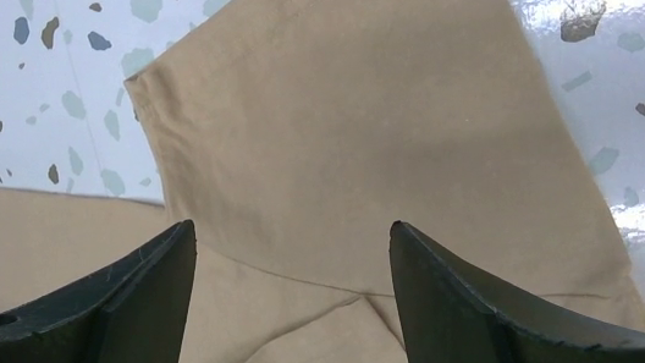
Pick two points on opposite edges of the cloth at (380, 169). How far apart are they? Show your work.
True size ~ 18.0 cm
Edges: (214, 247), (547, 91)
Size in pixels = sqrt((547 - 214)**2 + (247 - 91)**2) = 368 px
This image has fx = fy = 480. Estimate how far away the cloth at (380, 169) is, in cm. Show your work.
Distance = focal length * true size / size in pixels = 480 * 18.0 / 368 = 23.5 cm
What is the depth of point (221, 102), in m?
0.243
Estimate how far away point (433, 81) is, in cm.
20.6
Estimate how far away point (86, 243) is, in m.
0.302
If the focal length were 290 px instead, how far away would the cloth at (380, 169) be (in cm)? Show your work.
Distance = focal length * true size / size in pixels = 290 * 18.0 / 368 = 14.2 cm
